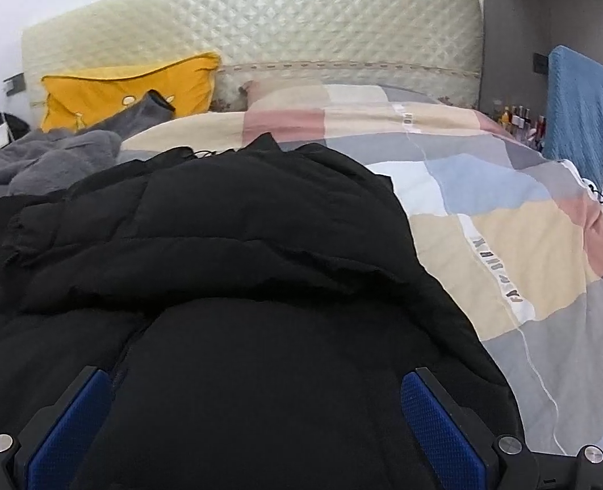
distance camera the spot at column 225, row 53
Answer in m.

1.016 meters

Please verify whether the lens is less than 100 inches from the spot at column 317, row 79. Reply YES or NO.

YES

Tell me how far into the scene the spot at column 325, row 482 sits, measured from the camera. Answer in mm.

142 millimeters

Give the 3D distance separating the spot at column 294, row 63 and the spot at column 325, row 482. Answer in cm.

116.1 centimeters

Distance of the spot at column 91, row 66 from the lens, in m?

0.956 meters

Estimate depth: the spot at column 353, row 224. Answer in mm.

286 millimeters

